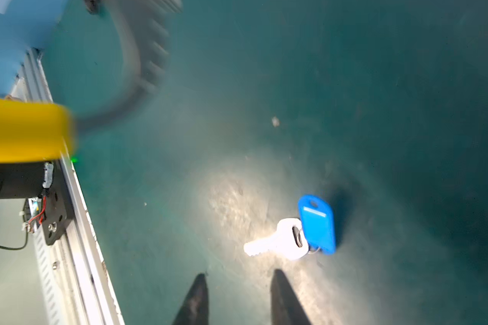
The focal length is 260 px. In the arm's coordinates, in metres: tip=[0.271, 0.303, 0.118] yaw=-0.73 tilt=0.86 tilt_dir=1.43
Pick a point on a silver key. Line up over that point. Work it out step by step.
Silver key: pixel (279, 241)
Spot straight below the gripper: (309, 244)
Error right in the picture ≈ -0.026 m
Error up in the picture ≈ -0.001 m
Picture right, in the arm's axes = (cos(yaw), sin(yaw)) = (cos(-0.73), sin(-0.73)) = (0.745, -0.667)
Picture up, in the arm's axes = (-sin(yaw), cos(yaw)) = (0.667, 0.745)
Move = error right × picture right + error up × picture up = -0.026 × (0.745, -0.667) + (-0.001) × (0.667, 0.745) = (-0.020, 0.017) m
Goal = tip + move = (0.271, 0.303) + (-0.020, 0.017) = (0.251, 0.320) m
Distance to move = √((-0.020)² + 0.017²) = 0.026 m
Lined up before moving (within 0.02 m)? 0.026 ≥ 0.02, so no
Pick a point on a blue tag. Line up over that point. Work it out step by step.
Blue tag: pixel (316, 221)
Spot straight below the gripper: (309, 244)
Error right in the picture ≈ 0.010 m
Error up in the picture ≈ 0.016 m
Picture right, in the arm's axes = (cos(yaw), sin(yaw)) = (cos(-0.73), sin(-0.73)) = (0.745, -0.667)
Picture up, in the arm's axes = (-sin(yaw), cos(yaw)) = (0.667, 0.745)
Move = error right × picture right + error up × picture up = 0.010 × (0.745, -0.667) + 0.016 × (0.667, 0.745) = (0.018, 0.005) m
Goal = tip + move = (0.271, 0.303) + (0.018, 0.005) = (0.289, 0.308) m
Distance to move = √(0.018² + 0.005²) = 0.019 m
Lined up before moving (within 0.02 m)? 0.019 < 0.02, so yes
